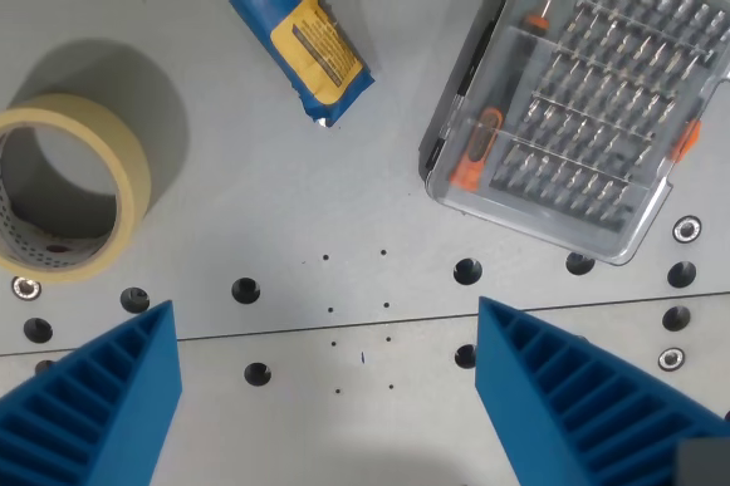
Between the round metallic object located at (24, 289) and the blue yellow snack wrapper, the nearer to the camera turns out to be the blue yellow snack wrapper.
